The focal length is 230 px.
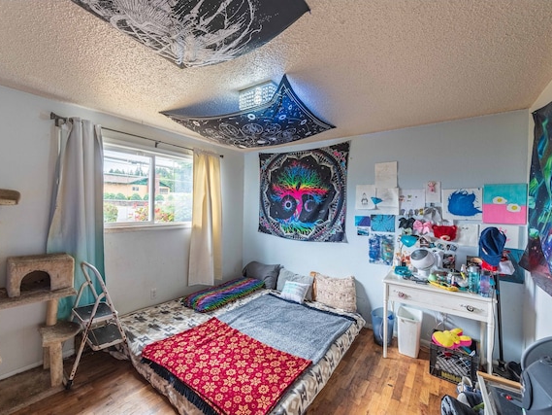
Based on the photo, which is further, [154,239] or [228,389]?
[154,239]

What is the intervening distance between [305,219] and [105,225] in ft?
7.33

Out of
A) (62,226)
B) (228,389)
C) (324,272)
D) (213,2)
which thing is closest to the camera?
(213,2)

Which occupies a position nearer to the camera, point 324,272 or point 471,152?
point 471,152

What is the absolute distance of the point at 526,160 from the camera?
2043mm

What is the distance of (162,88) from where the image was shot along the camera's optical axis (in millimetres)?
1677

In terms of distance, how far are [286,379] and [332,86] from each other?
2032 millimetres

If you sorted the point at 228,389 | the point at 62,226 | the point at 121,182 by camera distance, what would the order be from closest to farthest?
1. the point at 228,389
2. the point at 62,226
3. the point at 121,182

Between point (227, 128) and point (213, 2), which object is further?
point (227, 128)

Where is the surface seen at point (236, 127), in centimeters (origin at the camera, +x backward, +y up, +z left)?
(-214, 74, 38)

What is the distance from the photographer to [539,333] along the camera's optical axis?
5.54 ft

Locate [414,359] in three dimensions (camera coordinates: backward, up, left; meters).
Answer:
(-2.17, -1.37, -1.25)

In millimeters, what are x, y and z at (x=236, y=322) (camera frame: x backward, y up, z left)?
(-2342, -1164, 413)

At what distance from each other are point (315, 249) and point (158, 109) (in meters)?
2.35

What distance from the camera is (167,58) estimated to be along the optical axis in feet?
4.17

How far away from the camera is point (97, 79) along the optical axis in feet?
5.09

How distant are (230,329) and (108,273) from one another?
133cm

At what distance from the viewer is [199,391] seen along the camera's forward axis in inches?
57.7

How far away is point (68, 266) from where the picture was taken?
1.70 m

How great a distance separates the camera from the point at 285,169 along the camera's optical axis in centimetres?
326

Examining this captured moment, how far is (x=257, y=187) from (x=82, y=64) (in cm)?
243

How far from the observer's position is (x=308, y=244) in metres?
3.10

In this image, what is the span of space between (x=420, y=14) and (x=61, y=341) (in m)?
2.90
